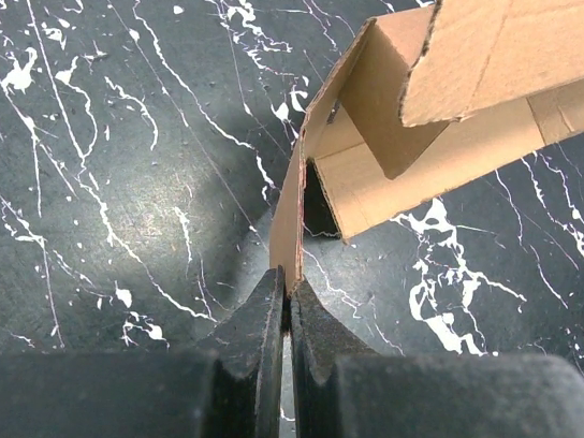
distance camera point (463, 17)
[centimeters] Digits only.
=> 8.9
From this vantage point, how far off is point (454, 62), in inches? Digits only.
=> 3.8
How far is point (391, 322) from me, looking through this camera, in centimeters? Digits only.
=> 23.9
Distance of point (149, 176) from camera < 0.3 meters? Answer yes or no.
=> Yes.
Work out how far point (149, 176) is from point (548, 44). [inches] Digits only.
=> 6.6
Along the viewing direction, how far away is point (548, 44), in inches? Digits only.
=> 4.7
